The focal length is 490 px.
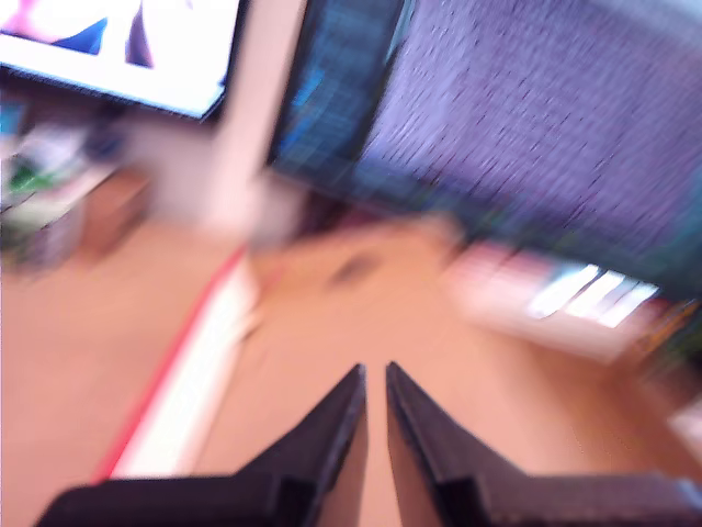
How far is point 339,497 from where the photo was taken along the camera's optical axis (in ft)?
0.293

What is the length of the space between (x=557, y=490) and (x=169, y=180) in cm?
60.8

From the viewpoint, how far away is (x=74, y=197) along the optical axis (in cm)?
46.0

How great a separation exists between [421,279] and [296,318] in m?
0.116

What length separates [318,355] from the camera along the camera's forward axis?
1.169ft

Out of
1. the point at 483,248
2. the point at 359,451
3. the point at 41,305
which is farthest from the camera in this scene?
the point at 483,248

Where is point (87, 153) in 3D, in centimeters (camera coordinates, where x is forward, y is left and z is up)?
(54.9, 30.4, 13.3)

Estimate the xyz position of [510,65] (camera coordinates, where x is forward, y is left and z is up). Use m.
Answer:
(0.478, -0.141, 0.200)

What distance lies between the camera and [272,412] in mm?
306

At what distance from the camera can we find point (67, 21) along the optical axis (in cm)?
42.8

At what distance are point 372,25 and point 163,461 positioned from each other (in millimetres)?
393

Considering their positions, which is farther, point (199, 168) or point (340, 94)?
point (199, 168)

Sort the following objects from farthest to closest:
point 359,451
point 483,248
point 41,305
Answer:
1. point 483,248
2. point 41,305
3. point 359,451

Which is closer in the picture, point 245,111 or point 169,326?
point 169,326

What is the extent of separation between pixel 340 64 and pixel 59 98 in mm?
262

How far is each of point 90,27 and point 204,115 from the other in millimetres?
121

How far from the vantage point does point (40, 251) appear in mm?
401

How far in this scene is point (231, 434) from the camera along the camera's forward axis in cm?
29.8

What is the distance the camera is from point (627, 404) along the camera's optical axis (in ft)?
1.816

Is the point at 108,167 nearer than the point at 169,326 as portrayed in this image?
No

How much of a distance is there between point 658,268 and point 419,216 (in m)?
0.289

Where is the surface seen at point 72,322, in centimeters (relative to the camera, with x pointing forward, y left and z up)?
(38.8, 22.6, -3.8)

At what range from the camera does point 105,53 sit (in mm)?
448
